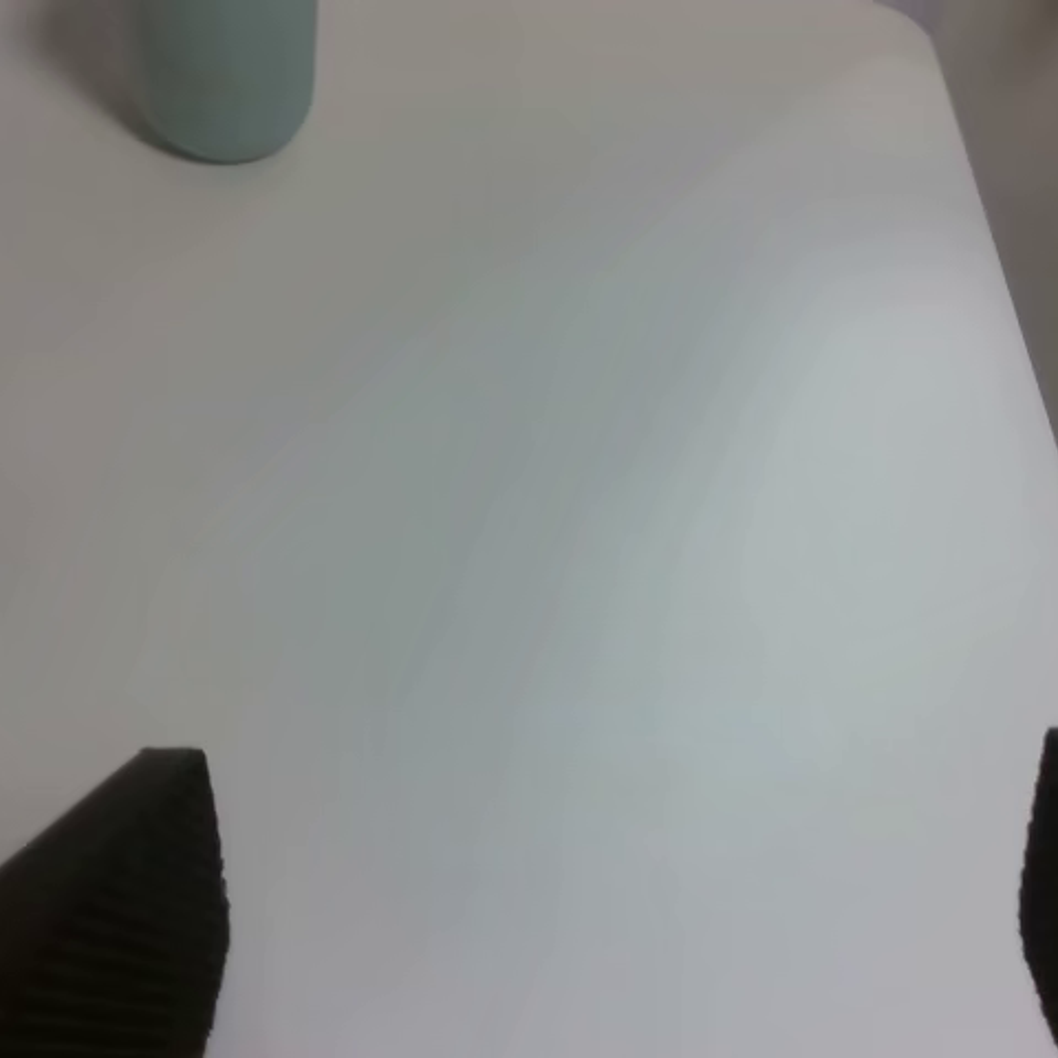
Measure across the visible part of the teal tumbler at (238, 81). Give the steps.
Real span ≈ 6.9 cm
Edges: (137, 81), (314, 81)
Span in pixels = 314 - 137 = 177 px
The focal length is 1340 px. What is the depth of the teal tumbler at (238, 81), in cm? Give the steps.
Depth = focal length * real span / span in pixels = 1340 * 6.9 / 177 = 52.2 cm
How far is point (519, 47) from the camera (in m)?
0.652
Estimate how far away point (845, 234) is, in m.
0.619
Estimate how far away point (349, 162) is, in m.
0.572
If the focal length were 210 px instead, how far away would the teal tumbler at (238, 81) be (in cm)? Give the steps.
Depth = focal length * real span / span in pixels = 210 * 6.9 / 177 = 8.2 cm
